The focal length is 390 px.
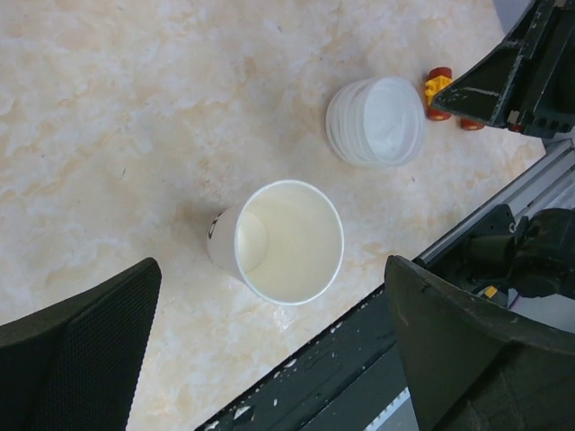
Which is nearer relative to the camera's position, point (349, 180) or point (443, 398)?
point (443, 398)

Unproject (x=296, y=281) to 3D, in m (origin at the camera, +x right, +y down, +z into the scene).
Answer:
(0.007, 0.052, 0.310)

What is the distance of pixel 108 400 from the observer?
3.96 inches

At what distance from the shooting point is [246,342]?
0.371 meters

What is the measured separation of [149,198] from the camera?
0.335 m

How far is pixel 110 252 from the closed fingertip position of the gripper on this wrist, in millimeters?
221

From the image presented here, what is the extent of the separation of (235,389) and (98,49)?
327 millimetres

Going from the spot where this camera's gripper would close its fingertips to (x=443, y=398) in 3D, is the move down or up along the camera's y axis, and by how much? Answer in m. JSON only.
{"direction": "down", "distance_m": 0.027}

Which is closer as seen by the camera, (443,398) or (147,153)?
(443,398)

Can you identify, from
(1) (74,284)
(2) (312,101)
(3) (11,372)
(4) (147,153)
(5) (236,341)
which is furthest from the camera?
(2) (312,101)

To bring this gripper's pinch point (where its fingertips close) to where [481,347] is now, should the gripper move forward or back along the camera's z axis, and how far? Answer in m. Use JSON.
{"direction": "back", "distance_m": 0.067}

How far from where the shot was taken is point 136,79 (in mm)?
335

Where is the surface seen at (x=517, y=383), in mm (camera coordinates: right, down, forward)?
(41, 30, 70)

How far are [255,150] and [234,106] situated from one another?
4.7 centimetres

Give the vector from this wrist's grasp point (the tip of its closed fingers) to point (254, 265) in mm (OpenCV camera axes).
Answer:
(-26, 29, 226)

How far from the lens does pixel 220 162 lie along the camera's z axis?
36.8cm

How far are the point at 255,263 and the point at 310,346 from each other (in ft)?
0.357

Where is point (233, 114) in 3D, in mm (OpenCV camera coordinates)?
(-53, -99, 377)

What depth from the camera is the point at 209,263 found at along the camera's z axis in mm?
358

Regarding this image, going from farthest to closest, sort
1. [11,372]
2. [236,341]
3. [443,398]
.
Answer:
[236,341], [443,398], [11,372]

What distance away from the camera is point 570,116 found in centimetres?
31.5

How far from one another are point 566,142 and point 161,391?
71.6 cm

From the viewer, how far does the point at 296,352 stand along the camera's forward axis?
39.9 cm

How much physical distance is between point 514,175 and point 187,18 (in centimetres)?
50.2

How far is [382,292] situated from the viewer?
452mm

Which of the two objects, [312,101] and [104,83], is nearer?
[104,83]

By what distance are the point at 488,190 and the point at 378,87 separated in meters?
0.266
